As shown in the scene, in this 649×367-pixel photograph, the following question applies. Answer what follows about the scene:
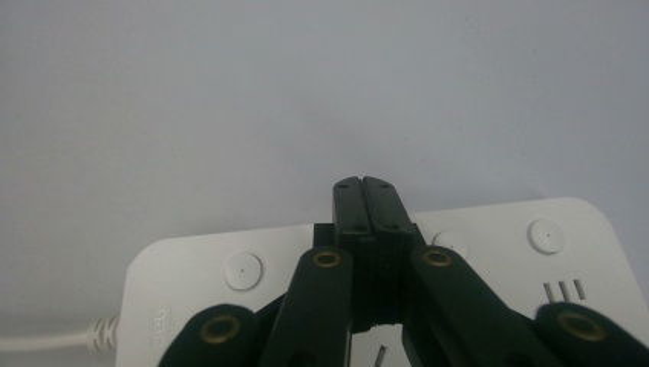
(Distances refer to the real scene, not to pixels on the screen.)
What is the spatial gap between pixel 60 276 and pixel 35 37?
6.09 inches

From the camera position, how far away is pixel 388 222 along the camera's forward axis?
0.08 metres

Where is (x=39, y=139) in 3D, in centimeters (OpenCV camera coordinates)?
(-15.6, -2.5, 18.1)

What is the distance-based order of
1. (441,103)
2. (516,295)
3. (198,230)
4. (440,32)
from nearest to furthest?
(516,295), (198,230), (441,103), (440,32)

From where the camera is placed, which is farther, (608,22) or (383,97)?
(608,22)

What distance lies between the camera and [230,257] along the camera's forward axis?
130 millimetres

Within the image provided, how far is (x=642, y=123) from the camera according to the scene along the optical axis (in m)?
0.20

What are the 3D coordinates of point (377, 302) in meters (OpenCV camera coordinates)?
(0.013, 0.028, 0.078)

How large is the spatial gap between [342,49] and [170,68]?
0.11m

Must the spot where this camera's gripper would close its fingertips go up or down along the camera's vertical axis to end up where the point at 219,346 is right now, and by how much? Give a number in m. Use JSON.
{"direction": "down", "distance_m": 0.018}

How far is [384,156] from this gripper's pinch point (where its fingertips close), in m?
0.08

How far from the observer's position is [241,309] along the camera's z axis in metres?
0.06

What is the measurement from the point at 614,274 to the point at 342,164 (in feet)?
0.42

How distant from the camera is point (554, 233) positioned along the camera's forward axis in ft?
0.45

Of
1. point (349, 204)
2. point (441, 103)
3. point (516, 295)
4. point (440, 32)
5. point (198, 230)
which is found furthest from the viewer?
point (440, 32)

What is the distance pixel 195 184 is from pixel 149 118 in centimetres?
5.1

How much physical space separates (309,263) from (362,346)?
0.07 metres

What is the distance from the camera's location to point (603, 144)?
19.1cm

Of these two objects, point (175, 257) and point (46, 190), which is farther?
point (46, 190)

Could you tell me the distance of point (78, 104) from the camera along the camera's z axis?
19.0 centimetres

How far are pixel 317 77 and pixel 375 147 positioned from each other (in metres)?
0.06

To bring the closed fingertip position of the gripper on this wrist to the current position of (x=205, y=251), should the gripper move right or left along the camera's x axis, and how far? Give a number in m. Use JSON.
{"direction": "left", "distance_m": 0.055}

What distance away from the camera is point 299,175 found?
0.18 meters

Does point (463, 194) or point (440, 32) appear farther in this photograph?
point (440, 32)

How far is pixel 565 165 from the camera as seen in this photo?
185mm

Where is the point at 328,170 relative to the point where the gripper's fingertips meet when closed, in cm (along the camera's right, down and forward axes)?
(-0.6, -1.6, 6.7)

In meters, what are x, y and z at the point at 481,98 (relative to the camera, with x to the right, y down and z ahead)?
(0.095, -0.052, 0.199)
